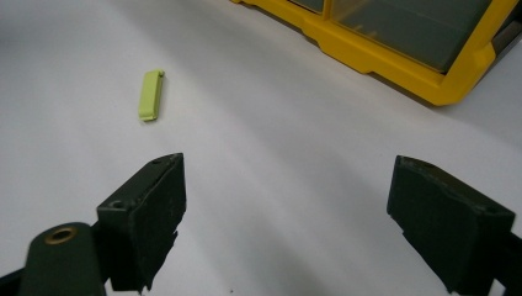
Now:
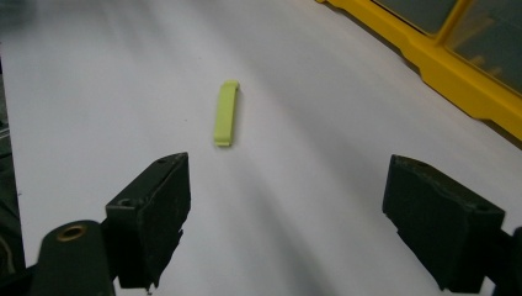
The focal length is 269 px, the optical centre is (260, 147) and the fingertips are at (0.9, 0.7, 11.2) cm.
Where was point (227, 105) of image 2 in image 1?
[150, 87]
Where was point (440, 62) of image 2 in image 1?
[330, 32]
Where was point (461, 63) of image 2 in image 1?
[346, 31]
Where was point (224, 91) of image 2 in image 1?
[148, 77]
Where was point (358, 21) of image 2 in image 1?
[269, 13]
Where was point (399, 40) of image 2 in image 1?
[298, 20]
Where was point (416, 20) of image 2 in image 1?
[307, 3]
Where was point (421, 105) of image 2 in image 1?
[321, 69]
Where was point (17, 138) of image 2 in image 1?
out of view
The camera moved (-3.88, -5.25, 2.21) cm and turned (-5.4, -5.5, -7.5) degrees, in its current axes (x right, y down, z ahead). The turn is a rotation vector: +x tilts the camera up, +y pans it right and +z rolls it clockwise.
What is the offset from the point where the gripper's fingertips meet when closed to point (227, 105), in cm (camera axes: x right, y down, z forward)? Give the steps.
In image 1: (150, 87)
Lens distortion: small
With the camera's turn undone = (150, 87) rotated by (5.4, 5.5, 7.5) degrees = (187, 50)
Shift in y = 50 - 105 = -55 px
Pixels from centre = 50 - 147 = -97 px
Depth = (focal length × move down - pixels from centre × move ahead) / shift = (269 × (-5.25) - (-97) × 2.21) / (-55) = (-1412.25 - (-214.37)) / (-55) = -1197.88 / (-55) = 21.8 cm
Right of the camera = (x - centre x) × depth / focal length = (227 - 260) × 21.8 / 269 = -2.7 cm
Down from the camera = (y - centre y) × depth / focal length = (105 - 147) × 21.8 / 269 = -3.4 cm
From the fingertips = (right, down, depth) - fingertips = (-2.7, -3.4, 21.8) - (0.9, 0.7, 11.2) = (-3.6, -4.1, 10.6) cm
Between the fingers? no
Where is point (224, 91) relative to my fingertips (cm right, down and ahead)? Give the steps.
In image 1: (148, 77)
Lens distortion: small
With the camera's turn undone = (148, 77) rotated by (5.4, 5.5, 7.5) degrees = (186, 40)
Shift in y = 40 - 91 = -51 px
Pixels from centre = 40 - 147 = -107 px
Depth = (focal length × move down - pixels from centre × move ahead) / shift = (269 × (-5.25) - (-107) × 2.21) / (-51) = (-1412.25 - (-236.47)) / (-51) = -1175.78 / (-51) = 23.1 cm
Right of the camera = (x - centre x) × depth / focal length = (224 - 260) × 23.1 / 269 = -3.1 cm
Down from the camera = (y - centre y) × depth / focal length = (91 - 147) × 23.1 / 269 = -4.8 cm
From the fingertips = (right, down, depth) - fingertips = (-3.1, -4.8, 23.1) - (0.9, 0.7, 11.2) = (-4.0, -5.5, 11.9) cm
Between the fingers? no
